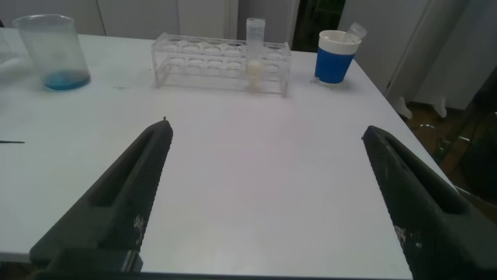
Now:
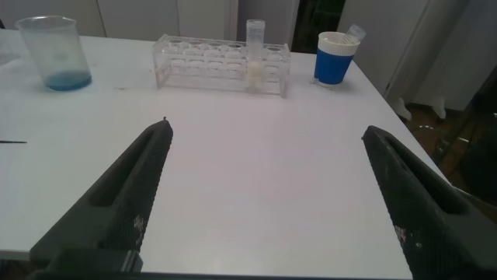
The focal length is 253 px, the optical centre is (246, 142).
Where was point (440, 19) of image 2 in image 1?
[441, 17]
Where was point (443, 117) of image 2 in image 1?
[443, 115]
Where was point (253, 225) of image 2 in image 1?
[253, 226]
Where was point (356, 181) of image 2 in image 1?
[357, 181]
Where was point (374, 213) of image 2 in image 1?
[375, 213]
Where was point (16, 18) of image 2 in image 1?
[15, 16]
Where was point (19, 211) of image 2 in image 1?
[17, 212]
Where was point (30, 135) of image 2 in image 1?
[29, 135]
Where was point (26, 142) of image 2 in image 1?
[23, 142]
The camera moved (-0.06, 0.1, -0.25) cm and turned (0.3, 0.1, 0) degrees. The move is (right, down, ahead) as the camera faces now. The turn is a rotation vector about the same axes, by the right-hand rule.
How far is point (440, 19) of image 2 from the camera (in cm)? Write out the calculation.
Match in image 1: (441, 17)
Lens distortion: small
With the camera's turn undone = (441, 17) rotated by (-0.3, -0.1, 0) degrees = (440, 19)
Disparity in x = 440 - 440 = 0 px, too small to triangulate
Depth by eye ~ 137.9 cm
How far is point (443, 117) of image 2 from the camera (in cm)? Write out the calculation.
Match in image 1: (443, 115)
Lens distortion: small
With the camera's turn undone = (443, 115) rotated by (-0.3, -0.1, 0) degrees = (442, 116)
Disparity in x = 442 - 443 = -1 px, too small to triangulate
Depth by eye ~ 170.5 cm
